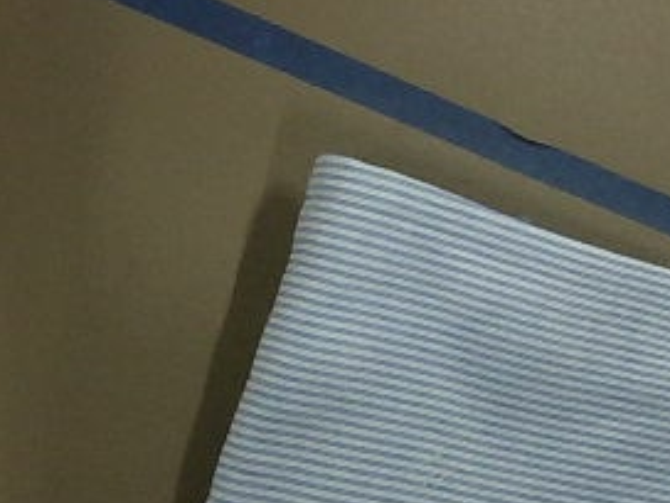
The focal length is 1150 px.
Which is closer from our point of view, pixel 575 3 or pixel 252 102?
pixel 252 102

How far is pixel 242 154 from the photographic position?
0.273 metres

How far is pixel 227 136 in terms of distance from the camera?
0.272 meters

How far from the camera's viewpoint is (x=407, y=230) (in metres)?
0.268

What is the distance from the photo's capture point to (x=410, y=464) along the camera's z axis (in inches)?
10.47

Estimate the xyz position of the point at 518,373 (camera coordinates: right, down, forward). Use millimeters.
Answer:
(44, 29, 274)

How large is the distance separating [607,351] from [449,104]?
7.3cm

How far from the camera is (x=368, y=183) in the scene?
0.872 ft

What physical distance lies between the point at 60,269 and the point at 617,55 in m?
0.150

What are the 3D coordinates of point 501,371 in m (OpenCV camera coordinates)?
(0.040, 0.029, 0.272)

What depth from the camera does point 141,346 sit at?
264 mm

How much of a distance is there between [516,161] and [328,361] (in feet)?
0.241

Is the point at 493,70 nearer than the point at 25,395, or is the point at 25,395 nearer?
the point at 25,395

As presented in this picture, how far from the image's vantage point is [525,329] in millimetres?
275

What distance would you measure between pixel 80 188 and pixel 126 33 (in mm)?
37

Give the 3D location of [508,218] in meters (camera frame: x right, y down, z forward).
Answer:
(0.042, -0.008, 0.276)

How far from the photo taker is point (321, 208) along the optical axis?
0.864ft

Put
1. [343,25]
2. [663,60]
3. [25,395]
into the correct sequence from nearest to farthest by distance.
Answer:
[25,395] → [343,25] → [663,60]

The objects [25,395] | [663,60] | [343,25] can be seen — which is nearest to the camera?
[25,395]

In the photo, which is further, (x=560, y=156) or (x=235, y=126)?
(x=560, y=156)

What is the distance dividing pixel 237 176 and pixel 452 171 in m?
0.053

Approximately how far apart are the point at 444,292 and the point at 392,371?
2.3 centimetres

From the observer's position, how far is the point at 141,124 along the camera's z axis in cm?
26.7
